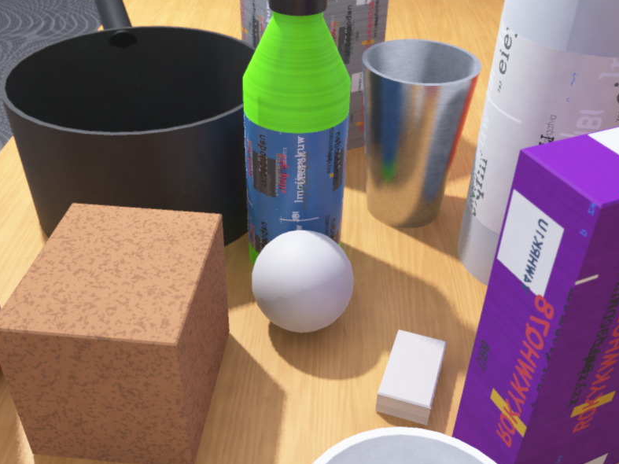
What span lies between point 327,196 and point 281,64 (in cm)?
8.3

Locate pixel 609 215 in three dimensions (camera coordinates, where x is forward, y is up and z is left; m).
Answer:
(0.201, 0.005, -0.089)

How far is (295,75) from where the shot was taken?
345mm

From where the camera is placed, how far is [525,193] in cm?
22.7

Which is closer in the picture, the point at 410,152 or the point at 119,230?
the point at 119,230

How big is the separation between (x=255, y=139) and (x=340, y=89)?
5.4 centimetres

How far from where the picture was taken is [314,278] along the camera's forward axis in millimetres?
351

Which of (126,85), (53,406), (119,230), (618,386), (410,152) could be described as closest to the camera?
(618,386)

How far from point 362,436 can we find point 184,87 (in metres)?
0.37

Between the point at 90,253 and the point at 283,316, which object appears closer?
the point at 90,253

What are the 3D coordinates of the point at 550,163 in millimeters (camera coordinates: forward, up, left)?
(216, 22, -77)

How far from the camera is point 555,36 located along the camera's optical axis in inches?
12.73

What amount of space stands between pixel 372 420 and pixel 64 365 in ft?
0.49

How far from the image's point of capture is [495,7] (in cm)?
85.3

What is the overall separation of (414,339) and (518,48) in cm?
16.0

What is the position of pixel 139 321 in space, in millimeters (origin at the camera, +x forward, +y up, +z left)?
(273, -36, 68)

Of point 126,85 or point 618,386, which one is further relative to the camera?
point 126,85

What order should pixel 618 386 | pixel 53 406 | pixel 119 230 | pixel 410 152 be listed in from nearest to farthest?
pixel 618 386 < pixel 53 406 < pixel 119 230 < pixel 410 152

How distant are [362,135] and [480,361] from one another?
0.31 m

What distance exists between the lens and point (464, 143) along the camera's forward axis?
1.863 feet

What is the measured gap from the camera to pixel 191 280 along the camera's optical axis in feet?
0.96

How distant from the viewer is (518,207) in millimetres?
231

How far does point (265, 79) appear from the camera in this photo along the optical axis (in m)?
0.35
